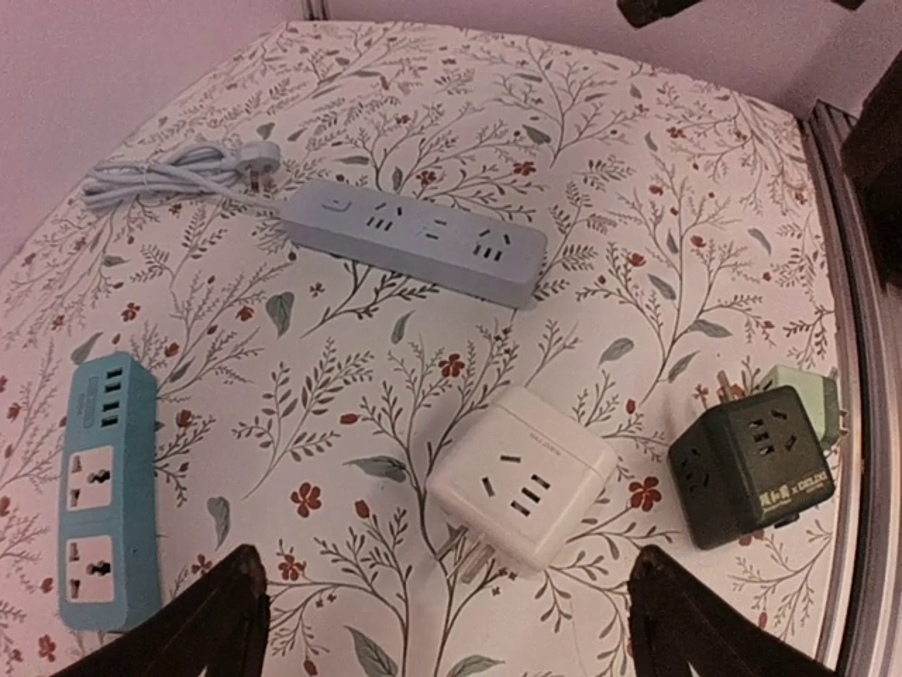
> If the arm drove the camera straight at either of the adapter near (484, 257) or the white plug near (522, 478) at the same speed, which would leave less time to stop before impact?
the white plug
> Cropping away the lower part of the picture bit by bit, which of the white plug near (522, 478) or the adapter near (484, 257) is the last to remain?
the adapter
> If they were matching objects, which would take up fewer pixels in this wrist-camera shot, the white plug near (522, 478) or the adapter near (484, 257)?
the adapter
